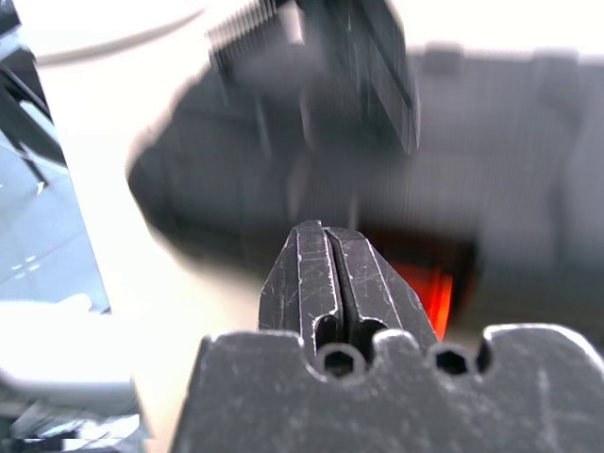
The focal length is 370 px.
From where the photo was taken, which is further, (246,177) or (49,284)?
(49,284)

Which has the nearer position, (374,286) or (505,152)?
(374,286)

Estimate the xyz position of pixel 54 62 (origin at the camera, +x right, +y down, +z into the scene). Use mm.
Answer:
(-235, -159, 360)

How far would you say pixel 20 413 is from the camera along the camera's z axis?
302 millimetres

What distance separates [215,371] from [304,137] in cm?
10.6

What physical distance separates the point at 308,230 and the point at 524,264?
76 mm

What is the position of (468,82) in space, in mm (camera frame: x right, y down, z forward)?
(75, -62, 161)

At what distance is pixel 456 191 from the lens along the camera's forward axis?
129 millimetres

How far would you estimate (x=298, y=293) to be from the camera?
0.066 m

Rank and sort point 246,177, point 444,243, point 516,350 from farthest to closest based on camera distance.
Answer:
point 246,177 → point 444,243 → point 516,350

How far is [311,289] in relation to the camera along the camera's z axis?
67mm

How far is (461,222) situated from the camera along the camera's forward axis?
123 mm

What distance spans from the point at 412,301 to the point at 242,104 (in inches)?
5.19

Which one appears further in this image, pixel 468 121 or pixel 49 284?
pixel 49 284

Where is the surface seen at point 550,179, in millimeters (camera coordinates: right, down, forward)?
(89, -16, 129)

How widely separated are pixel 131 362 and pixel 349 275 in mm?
141

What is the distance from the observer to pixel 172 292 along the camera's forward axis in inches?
7.49

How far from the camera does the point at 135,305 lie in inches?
7.39

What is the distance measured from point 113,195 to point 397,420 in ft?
0.778

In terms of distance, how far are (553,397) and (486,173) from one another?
0.102 meters

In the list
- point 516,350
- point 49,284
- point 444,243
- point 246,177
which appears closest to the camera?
point 516,350

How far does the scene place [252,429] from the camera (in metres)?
0.043

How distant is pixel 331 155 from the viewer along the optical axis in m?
0.138
